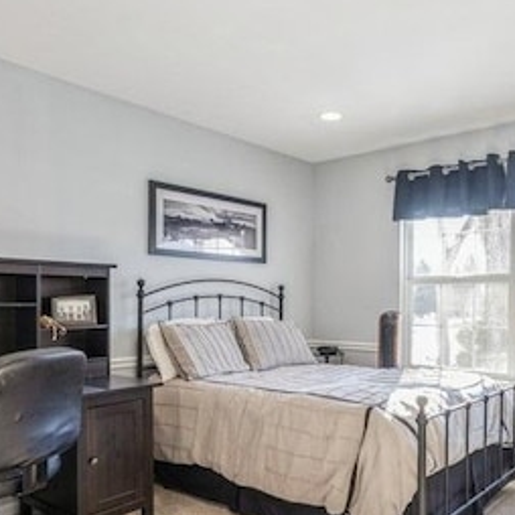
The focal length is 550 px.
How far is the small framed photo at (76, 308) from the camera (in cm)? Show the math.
Edge pixels: (50, 310), (97, 310)
Physical size ≈ 27.2 cm
Size in the image = 97 - 50 = 47 px
Depth = focal length * physical size / size in the image = 550 * 27.2 / 47 = 318.3 cm
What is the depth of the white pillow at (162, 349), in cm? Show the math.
Edge pixels: (149, 325), (171, 380)
Physical size ≈ 37.7 cm
Size in the image = sqrt((171 - 149)^2 + (380 - 325)^2) = 59 px
Depth = focal length * physical size / size in the image = 550 * 37.7 / 59 = 351.4 cm
